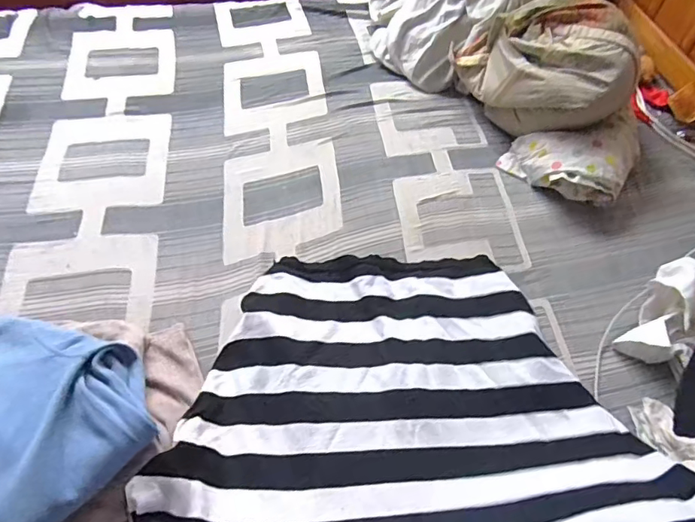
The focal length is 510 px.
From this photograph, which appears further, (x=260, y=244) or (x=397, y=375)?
(x=260, y=244)

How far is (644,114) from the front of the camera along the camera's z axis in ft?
3.680

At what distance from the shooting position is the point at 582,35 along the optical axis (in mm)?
927

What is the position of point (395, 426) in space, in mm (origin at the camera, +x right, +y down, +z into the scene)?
(66, 223, 687)

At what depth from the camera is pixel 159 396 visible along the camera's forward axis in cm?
71.6

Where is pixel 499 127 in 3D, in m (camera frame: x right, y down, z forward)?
(0.332, -0.291, 1.084)

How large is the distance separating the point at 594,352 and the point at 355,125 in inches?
25.31

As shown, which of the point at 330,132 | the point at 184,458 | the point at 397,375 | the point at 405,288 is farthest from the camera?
the point at 330,132

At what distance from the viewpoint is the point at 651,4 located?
4.061 feet

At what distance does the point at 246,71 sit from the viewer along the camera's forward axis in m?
1.170

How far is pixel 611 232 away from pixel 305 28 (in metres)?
0.881

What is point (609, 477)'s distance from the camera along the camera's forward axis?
23.81 inches

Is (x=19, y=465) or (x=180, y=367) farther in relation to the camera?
(x=180, y=367)

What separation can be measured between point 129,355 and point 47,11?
1.057m

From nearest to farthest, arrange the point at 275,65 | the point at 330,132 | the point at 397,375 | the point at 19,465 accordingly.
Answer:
the point at 19,465 → the point at 397,375 → the point at 330,132 → the point at 275,65

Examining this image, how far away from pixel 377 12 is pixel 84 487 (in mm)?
1152

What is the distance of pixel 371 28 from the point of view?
1.258 metres

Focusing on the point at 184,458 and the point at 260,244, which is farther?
the point at 260,244

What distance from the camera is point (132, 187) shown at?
95.2cm

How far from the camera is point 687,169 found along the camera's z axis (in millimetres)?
1043

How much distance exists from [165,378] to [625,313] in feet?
2.335

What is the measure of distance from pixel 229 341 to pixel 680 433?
0.640 meters

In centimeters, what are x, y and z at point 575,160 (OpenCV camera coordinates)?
(42.0, -18.5, 90.2)
